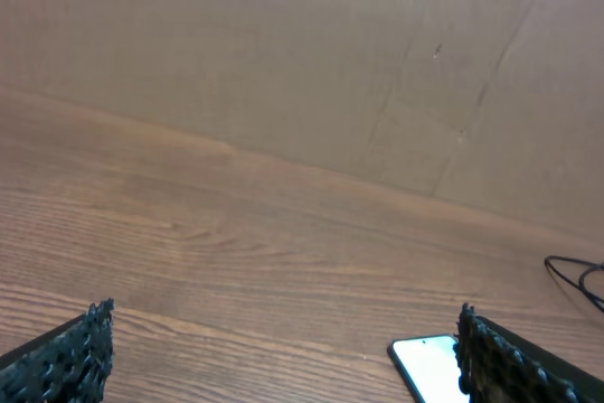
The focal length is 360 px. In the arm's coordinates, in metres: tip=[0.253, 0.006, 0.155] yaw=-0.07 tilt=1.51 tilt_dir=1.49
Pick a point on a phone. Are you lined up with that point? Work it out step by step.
Phone: at (423, 356)
Going straight down, the gripper lands: below the image
Gap right in the image ≈ 0.170 m
Gap up in the image ≈ 0.143 m
Image right, in the arm's axes = (cos(yaw), sin(yaw)) = (cos(-0.07), sin(-0.07)) = (0.998, -0.070)
Image up, in the arm's axes = (-sin(yaw), cos(yaw)) = (0.070, 0.998)
Move = gap right · image right + gap up · image up = 0.170 · (0.998, -0.070) + 0.143 · (0.070, 0.998) = (0.180, 0.131) m
Target = tip + move = (0.253, 0.006) + (0.180, 0.131) = (0.433, 0.137) m
Distance to move = √(0.180² + 0.131²) = 0.223 m
Lined up (within 0.02 m)? 0.223 ≥ 0.02, so no
